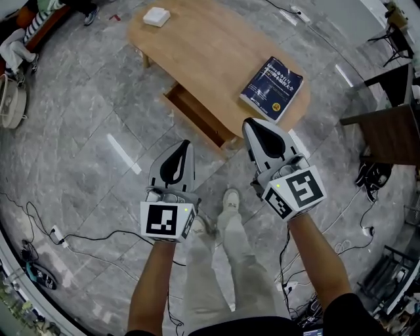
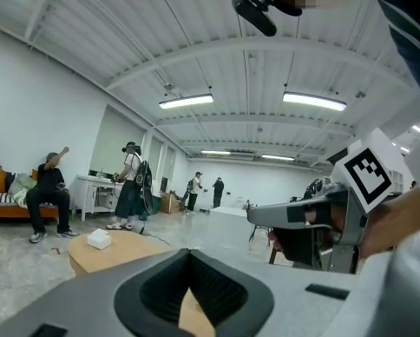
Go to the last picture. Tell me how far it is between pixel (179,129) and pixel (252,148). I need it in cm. About 260 centimeters
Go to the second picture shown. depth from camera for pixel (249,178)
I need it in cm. About 495 centimeters
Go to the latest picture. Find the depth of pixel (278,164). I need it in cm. About 488 centimeters
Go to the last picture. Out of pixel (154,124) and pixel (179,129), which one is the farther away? Pixel (179,129)
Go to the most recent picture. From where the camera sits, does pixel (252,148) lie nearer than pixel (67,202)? No
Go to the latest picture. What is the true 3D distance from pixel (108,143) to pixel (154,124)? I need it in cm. About 153 centimeters
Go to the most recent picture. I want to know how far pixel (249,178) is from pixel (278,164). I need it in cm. About 123 centimeters
